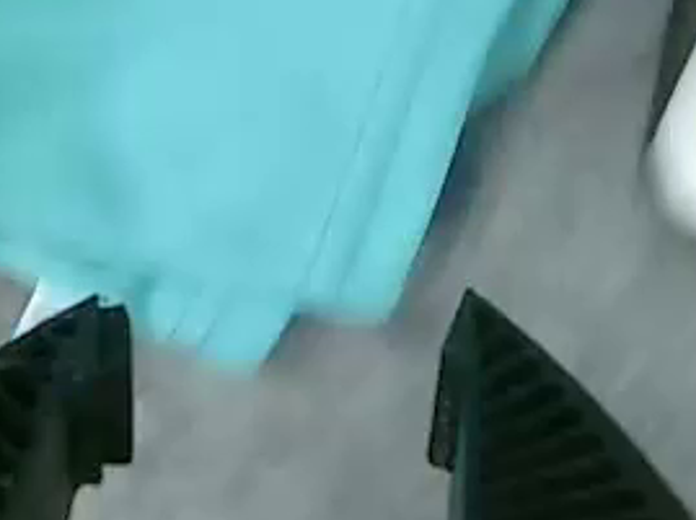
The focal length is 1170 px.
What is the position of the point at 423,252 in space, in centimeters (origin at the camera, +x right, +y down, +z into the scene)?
(1.6, -0.2, 25.1)

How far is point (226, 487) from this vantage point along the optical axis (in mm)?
268

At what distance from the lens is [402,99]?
0.759ft

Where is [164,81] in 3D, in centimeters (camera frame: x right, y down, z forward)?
(-3.6, -3.6, 23.0)

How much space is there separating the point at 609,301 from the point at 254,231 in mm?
76

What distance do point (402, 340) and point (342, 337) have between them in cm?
1.3

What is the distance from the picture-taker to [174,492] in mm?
268

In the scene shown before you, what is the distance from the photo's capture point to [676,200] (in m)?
0.23

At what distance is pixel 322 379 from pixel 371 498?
31mm

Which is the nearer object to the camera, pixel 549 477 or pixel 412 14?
pixel 549 477

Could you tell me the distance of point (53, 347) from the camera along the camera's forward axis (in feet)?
0.40

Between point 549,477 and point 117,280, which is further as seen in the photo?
point 117,280

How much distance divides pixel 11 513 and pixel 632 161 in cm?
17.5

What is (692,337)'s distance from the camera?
261mm

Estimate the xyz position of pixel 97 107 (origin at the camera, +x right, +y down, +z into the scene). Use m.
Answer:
(-0.050, -0.030, 0.230)

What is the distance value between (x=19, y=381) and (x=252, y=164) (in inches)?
4.89

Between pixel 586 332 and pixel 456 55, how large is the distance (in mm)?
68

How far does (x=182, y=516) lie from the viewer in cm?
27.0

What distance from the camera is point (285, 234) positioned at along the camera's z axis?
0.24 m

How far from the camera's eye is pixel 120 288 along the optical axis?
24.3 cm
